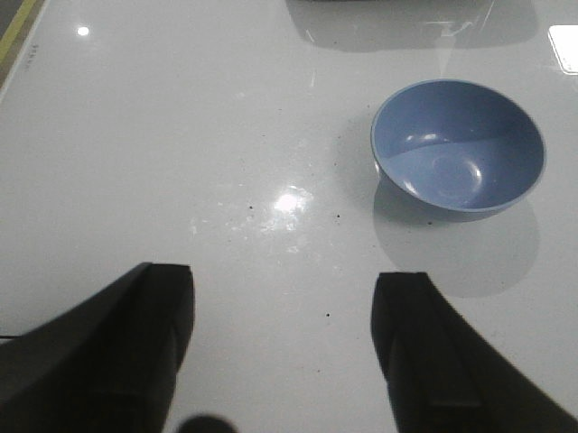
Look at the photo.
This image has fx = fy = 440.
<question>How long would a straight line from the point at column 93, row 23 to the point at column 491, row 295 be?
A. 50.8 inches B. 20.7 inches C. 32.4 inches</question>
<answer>B</answer>
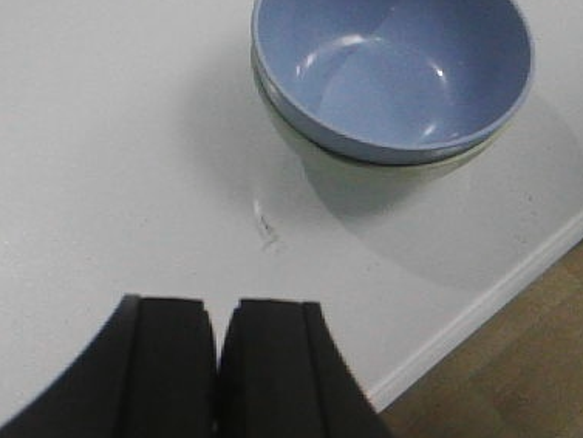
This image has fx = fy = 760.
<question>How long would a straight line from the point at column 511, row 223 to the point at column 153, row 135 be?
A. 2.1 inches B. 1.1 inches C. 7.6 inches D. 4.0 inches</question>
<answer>C</answer>
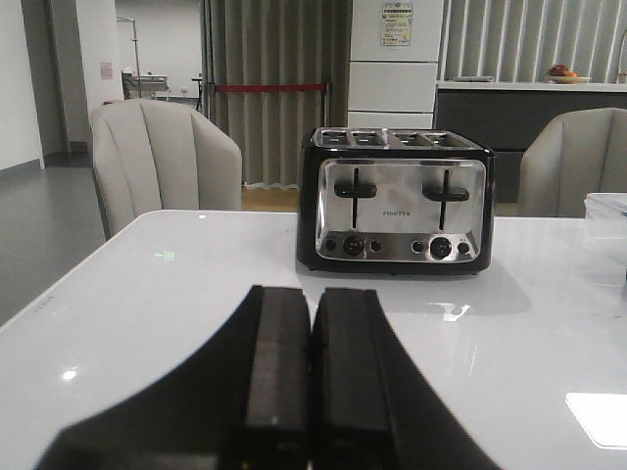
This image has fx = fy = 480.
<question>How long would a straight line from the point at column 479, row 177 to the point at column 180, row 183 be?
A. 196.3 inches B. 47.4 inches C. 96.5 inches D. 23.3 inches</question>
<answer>B</answer>
